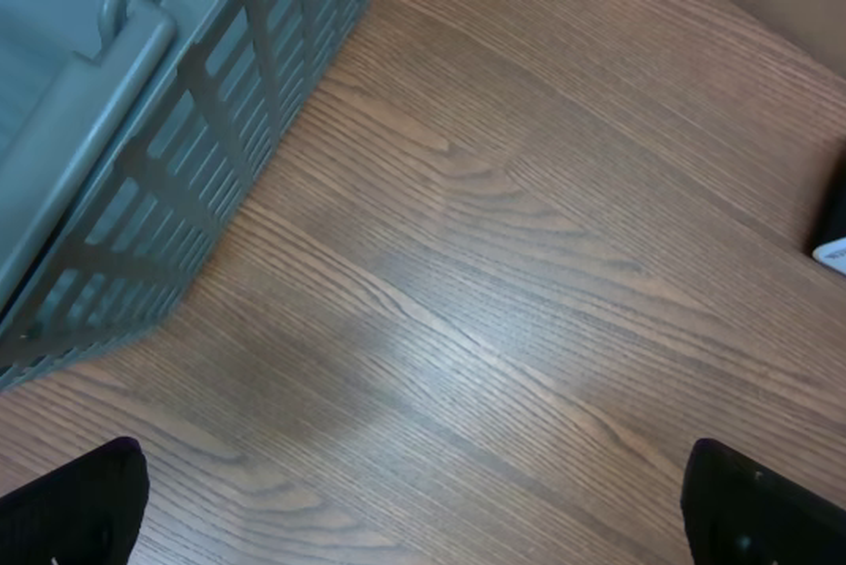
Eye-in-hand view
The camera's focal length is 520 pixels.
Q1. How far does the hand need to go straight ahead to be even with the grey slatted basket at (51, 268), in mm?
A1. approximately 67 millimeters

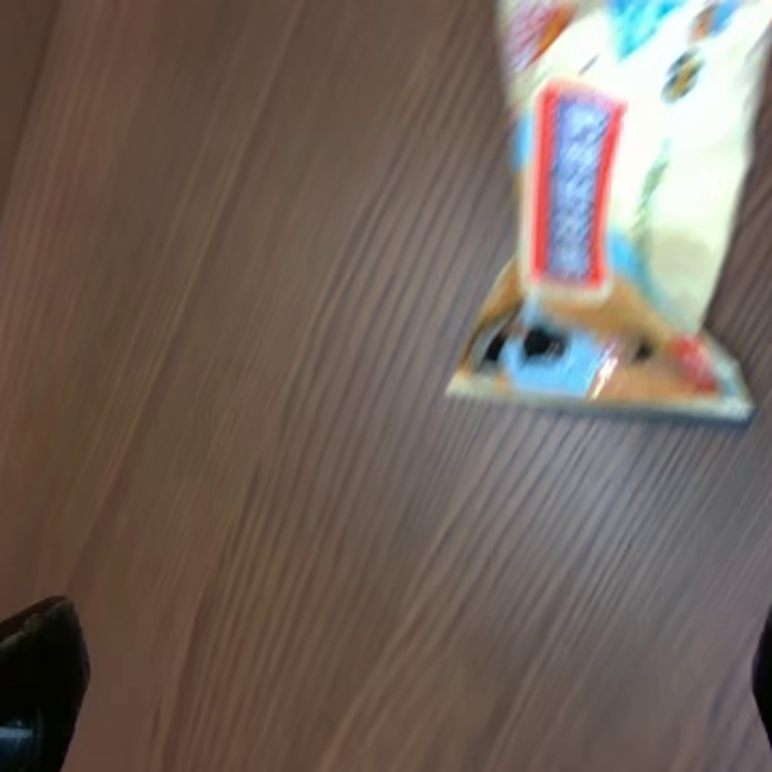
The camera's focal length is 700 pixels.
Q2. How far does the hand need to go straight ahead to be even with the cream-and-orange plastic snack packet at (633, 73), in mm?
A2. approximately 291 millimeters

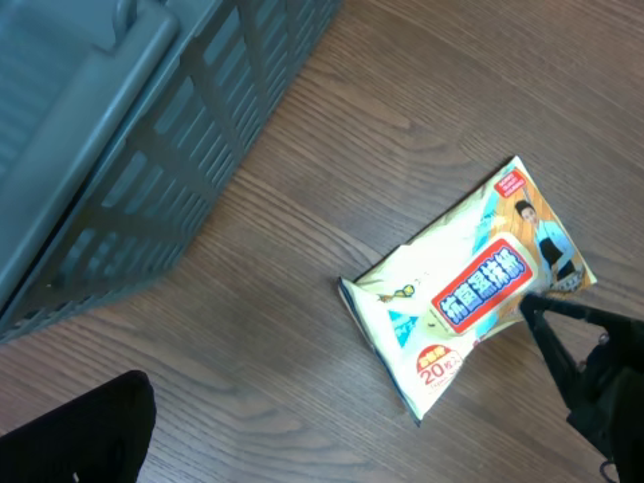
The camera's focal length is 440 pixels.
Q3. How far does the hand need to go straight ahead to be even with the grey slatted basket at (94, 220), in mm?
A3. approximately 81 millimeters

